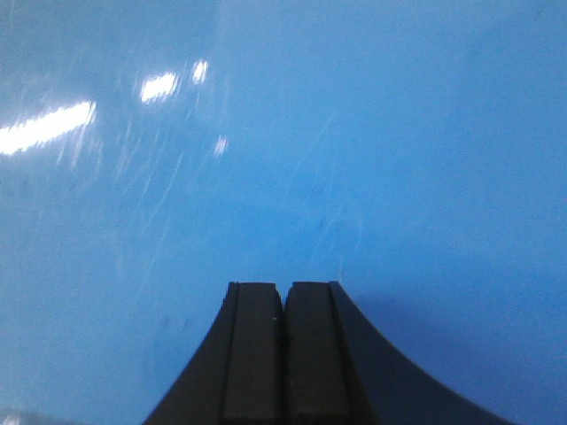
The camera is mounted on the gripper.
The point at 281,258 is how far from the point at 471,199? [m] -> It's about 0.073 m.
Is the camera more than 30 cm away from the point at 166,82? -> no
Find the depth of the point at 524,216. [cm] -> Around 16.0 cm.
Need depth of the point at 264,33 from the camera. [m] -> It's about 0.175 m away.
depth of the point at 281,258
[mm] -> Approximately 164 mm.
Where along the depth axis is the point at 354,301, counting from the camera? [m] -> It's about 0.159 m away.
